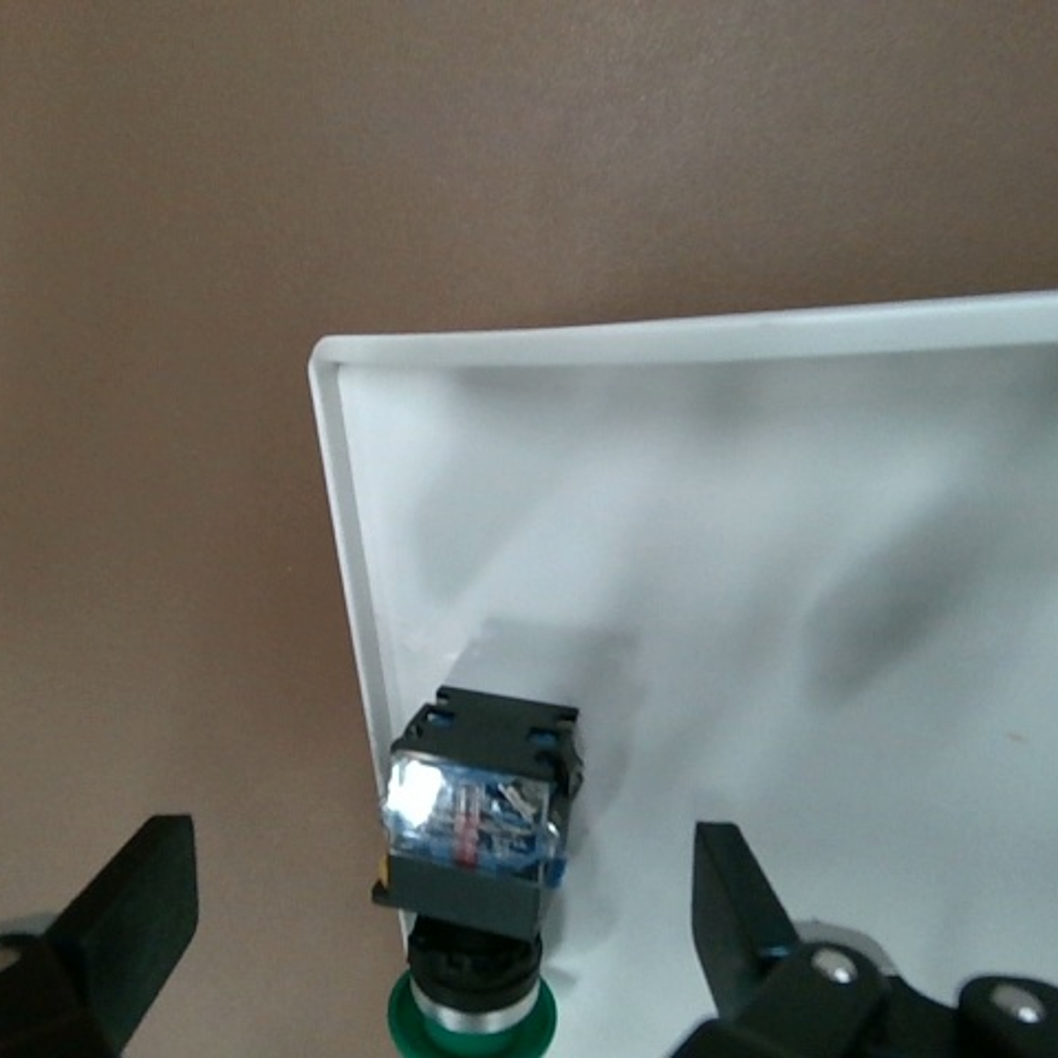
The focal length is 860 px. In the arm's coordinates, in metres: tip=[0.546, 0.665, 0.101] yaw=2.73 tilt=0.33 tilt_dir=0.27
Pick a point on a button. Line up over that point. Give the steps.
Button: pixel (479, 827)
Where the gripper would land: (463, 818)
Offset right in the picture ≈ 0.003 m
Offset up in the picture ≈ -0.002 m
Picture right, in the arm's axes = (cos(yaw), sin(yaw)) = (cos(2.73), sin(2.73)) = (-0.916, 0.400)
Picture up, in the arm's axes = (-sin(yaw), cos(yaw)) = (-0.400, -0.916)
Move = offset right × picture right + offset up × picture up = 0.003 × (-0.916, 0.400) + (-0.002) × (-0.400, -0.916) = (-0.002, 0.003) m
New position = tip + move = (0.546, 0.665) + (-0.002, 0.003) = (0.544, 0.668) m
Distance to move = √((-0.002)² + 0.003²) = 0.004 m
Lined up before the move (within 0.02 m)? 0.004 < 0.02, so yes
